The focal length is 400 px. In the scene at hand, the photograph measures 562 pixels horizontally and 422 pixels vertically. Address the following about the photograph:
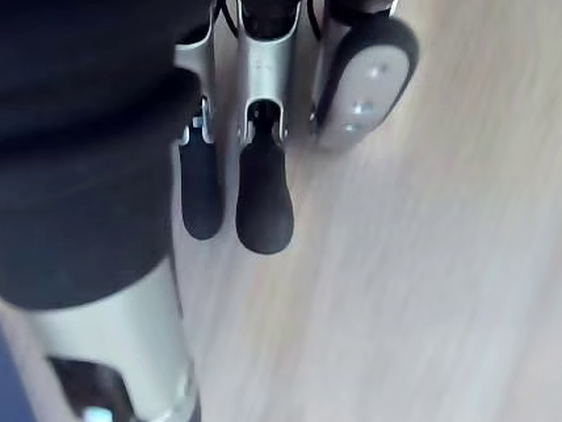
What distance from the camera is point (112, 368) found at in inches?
2.32

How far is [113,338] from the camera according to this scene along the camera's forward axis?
0.057 meters

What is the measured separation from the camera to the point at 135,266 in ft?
0.152

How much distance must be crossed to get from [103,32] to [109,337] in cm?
4.2

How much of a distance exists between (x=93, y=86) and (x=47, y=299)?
0.027 metres

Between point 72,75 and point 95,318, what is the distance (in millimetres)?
32

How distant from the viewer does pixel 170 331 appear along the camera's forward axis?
6.7 cm

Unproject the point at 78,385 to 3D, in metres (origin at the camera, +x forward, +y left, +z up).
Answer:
(0.061, 0.033, -0.029)

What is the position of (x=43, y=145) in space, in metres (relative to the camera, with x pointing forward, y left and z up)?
(0.044, 0.028, 0.008)

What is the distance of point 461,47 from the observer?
0.077 metres

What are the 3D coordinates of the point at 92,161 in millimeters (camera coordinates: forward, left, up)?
(47, 24, 6)

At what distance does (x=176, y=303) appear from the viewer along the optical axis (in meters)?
0.063

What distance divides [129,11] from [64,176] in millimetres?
22

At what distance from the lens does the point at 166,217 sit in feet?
0.138

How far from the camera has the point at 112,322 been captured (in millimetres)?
56

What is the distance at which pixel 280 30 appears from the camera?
0.371 ft
